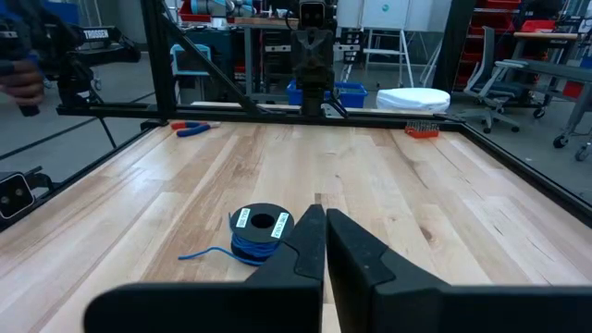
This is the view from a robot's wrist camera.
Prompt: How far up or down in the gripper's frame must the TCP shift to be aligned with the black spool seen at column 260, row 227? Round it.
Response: down by 12 centimetres

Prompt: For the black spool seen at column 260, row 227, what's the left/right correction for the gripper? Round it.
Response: left by 5 centimetres

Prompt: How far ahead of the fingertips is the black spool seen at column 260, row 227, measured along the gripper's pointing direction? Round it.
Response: 19 centimetres

